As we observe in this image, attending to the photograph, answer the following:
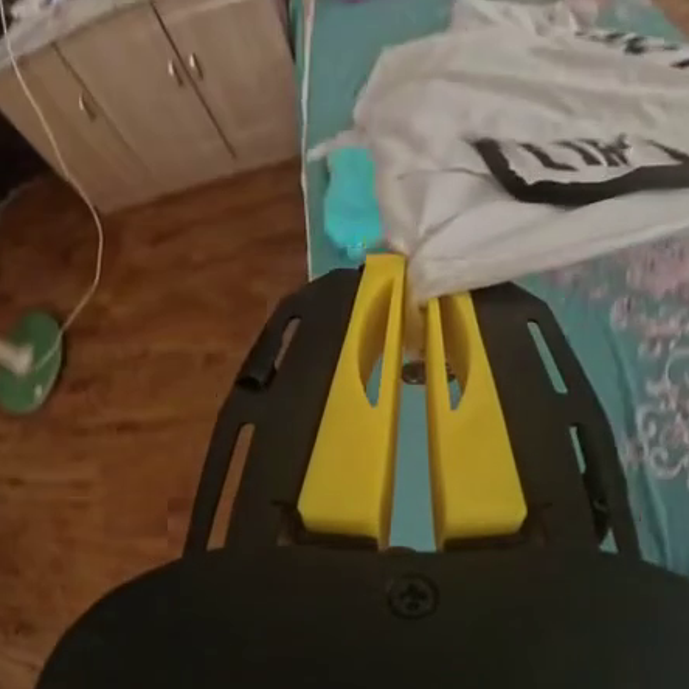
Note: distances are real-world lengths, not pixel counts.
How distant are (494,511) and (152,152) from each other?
2183 mm

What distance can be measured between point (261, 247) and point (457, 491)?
73.29 inches

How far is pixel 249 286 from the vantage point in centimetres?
178.4

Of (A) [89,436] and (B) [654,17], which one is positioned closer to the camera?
(B) [654,17]

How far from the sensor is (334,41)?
51.84 inches

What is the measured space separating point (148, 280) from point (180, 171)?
21.53 inches

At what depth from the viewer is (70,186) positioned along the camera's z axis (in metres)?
2.30

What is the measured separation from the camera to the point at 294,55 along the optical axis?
4.820 ft

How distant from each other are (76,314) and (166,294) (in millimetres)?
543

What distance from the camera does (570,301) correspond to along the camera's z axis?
2.708ft

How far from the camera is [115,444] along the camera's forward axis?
167.9 centimetres

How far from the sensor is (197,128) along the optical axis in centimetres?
173.5

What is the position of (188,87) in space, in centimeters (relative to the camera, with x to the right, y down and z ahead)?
(-67.6, -99.7, 153.0)

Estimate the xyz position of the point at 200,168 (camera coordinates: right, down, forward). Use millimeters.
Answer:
(-721, -818, 1964)

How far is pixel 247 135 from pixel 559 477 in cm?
204.5

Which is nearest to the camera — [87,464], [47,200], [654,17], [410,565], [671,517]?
[410,565]

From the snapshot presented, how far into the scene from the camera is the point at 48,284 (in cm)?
208.0

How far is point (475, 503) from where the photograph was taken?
0.220 ft

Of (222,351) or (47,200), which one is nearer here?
(222,351)

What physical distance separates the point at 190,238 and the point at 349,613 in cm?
209.2

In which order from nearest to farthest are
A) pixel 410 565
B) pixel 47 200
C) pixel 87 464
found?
pixel 410 565 < pixel 87 464 < pixel 47 200

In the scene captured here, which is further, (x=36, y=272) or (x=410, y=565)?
(x=36, y=272)

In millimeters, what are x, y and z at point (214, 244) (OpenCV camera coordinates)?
(-590, -429, 1901)
